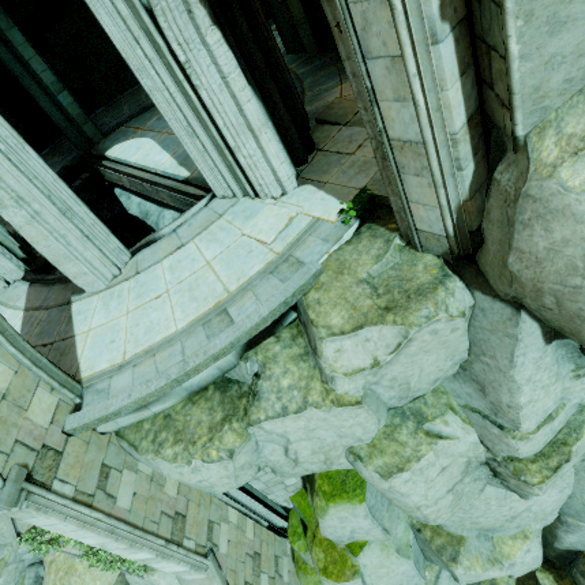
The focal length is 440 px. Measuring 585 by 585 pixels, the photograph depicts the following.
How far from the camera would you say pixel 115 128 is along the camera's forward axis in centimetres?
1481

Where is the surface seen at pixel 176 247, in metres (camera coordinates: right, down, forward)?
(-2.29, -0.91, 8.42)

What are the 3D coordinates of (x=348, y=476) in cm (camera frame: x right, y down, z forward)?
(109, 363, 922)

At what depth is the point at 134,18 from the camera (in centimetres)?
602

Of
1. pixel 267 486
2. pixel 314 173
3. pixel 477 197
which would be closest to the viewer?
pixel 477 197

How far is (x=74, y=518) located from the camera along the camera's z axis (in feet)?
21.0

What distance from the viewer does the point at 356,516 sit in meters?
9.14

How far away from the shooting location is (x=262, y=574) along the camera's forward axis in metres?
10.9

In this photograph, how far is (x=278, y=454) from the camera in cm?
695

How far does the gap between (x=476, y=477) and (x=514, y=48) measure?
21.6 ft

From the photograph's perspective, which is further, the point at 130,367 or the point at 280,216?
the point at 280,216

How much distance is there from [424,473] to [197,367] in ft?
12.0

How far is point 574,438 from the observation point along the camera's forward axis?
638 centimetres

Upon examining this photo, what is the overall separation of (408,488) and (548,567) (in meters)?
6.89

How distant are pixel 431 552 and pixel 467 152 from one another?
32.7 ft

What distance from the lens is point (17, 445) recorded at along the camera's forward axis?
5.75 metres

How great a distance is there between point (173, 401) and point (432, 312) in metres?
4.13

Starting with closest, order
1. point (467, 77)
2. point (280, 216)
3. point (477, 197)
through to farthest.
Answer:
point (467, 77) < point (477, 197) < point (280, 216)

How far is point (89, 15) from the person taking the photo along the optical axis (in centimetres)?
1522

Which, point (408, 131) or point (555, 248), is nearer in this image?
point (555, 248)

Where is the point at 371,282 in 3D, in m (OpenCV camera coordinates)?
(1.09, -0.16, 6.15)

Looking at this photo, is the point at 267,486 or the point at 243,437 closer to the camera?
the point at 243,437

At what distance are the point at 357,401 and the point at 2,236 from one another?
913 cm
